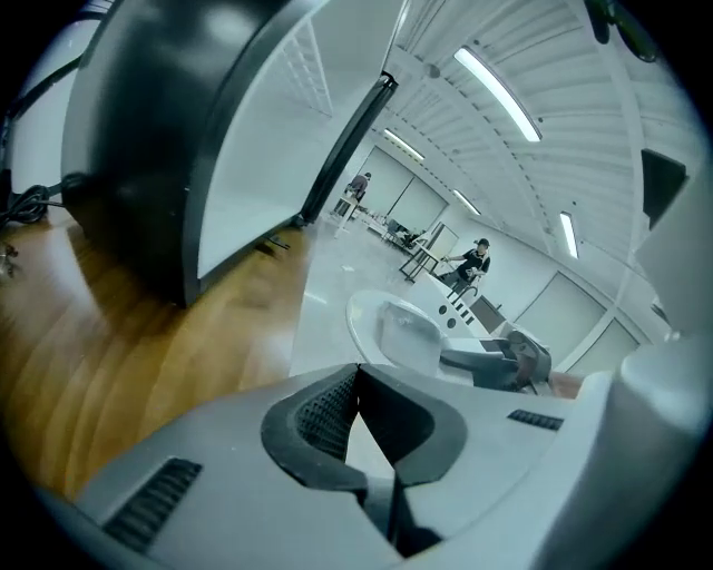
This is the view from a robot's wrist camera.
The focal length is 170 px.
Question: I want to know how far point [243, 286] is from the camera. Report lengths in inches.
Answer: 10.1

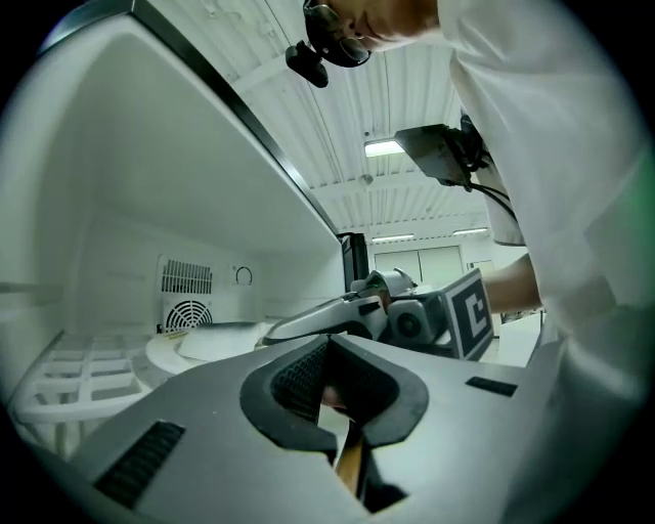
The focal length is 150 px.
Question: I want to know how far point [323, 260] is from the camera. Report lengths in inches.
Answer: 15.2

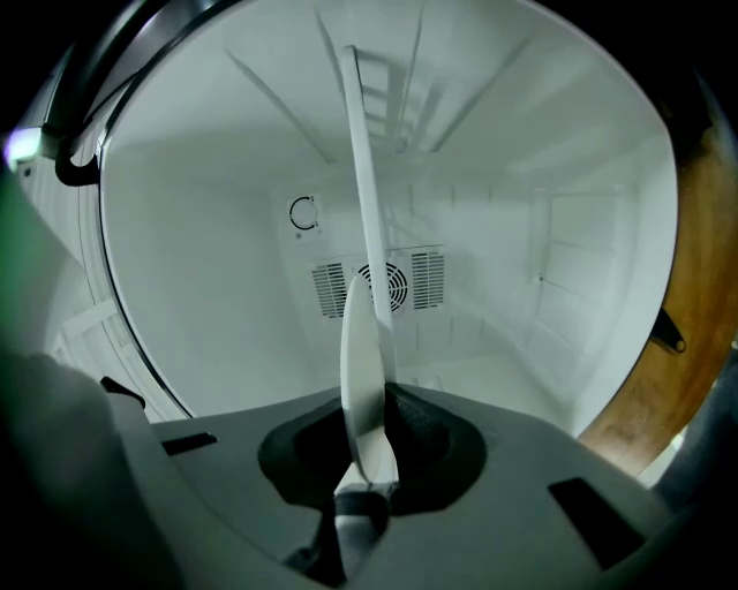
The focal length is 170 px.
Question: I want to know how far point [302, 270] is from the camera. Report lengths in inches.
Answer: 11.5

